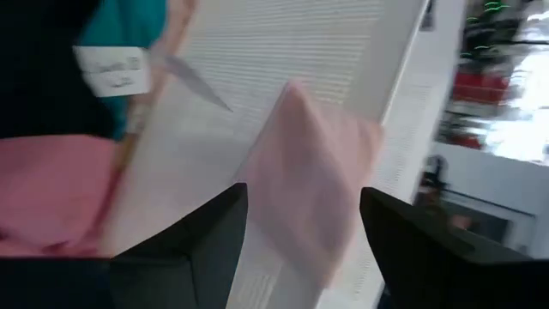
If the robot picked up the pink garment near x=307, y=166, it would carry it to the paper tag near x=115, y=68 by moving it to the left in the frame.
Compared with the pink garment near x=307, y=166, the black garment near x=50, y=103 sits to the left in the photo.
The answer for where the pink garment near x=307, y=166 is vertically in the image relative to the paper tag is down.
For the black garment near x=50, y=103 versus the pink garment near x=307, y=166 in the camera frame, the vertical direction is up.
